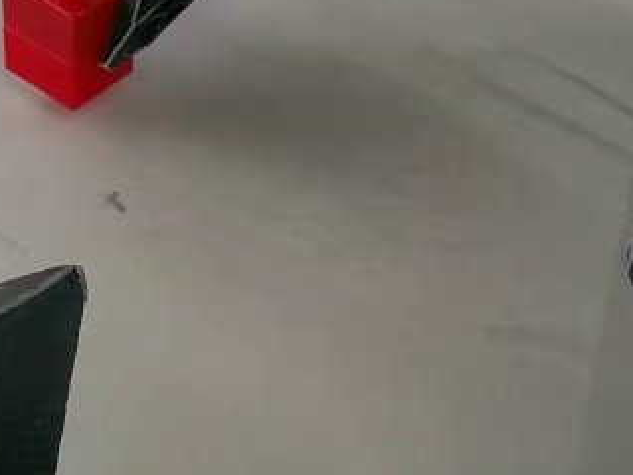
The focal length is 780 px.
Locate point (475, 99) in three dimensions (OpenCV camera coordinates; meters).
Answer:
(0.064, -0.055, 0.318)

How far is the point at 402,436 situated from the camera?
20.6 cm

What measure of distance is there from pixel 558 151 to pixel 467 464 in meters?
0.147

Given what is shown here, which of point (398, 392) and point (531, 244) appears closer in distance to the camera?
point (398, 392)

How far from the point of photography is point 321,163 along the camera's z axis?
0.273 meters

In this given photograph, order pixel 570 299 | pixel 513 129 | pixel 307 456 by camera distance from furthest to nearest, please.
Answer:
pixel 513 129 > pixel 570 299 > pixel 307 456

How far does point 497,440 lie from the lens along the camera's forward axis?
0.692 feet

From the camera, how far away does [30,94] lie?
26.5 centimetres

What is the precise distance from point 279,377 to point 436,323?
0.053m

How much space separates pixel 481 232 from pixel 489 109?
71 millimetres

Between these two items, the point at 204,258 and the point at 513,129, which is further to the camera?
the point at 513,129

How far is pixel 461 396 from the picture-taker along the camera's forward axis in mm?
218

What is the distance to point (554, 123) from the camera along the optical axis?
317 mm

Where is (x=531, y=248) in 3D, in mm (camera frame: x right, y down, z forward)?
(72, 4, 264)

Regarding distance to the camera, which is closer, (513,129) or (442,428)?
(442,428)

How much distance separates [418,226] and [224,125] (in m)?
0.076

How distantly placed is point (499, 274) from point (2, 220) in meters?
0.154

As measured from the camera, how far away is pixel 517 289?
250mm

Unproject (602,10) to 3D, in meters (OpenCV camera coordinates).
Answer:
(0.140, -0.112, 0.389)

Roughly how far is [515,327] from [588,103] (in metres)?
0.136

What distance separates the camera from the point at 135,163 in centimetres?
25.4

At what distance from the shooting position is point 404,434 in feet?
0.677

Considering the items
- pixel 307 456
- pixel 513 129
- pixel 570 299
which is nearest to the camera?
pixel 307 456
